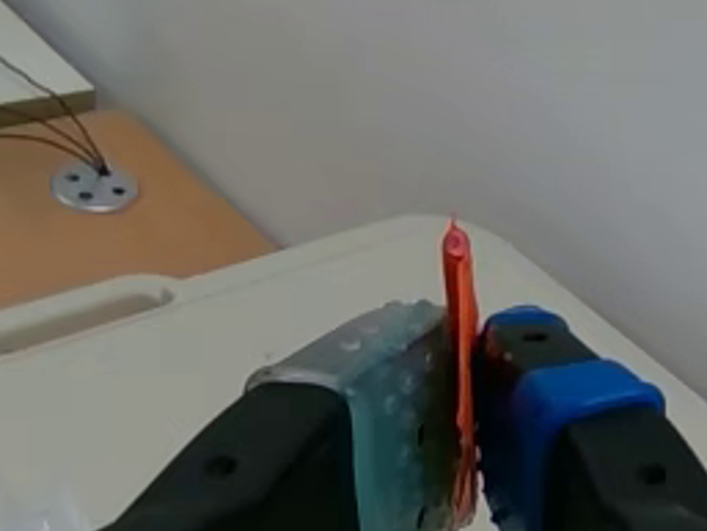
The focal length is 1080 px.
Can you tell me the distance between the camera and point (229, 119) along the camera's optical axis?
1.048 meters

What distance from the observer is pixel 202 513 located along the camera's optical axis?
85mm

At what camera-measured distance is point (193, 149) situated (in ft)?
3.644

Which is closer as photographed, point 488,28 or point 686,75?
point 686,75

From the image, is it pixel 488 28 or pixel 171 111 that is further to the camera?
pixel 171 111

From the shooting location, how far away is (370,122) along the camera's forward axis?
0.899m

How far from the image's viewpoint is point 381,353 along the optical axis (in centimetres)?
11.4

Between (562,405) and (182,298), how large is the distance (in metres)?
0.527

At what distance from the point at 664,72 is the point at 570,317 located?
16.7 centimetres

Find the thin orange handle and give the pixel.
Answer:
(458,304)

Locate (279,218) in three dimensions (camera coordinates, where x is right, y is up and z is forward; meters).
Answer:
(-0.065, 0.042, 1.036)

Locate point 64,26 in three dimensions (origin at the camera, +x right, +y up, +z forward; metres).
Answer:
(-0.295, 0.250, 1.225)

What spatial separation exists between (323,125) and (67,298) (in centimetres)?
37.9

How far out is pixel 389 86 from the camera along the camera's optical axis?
0.871 metres

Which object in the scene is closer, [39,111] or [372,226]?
[372,226]

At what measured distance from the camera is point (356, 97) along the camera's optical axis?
90.5 cm

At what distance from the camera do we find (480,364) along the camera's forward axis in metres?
0.126

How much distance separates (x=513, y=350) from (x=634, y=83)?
2.014ft
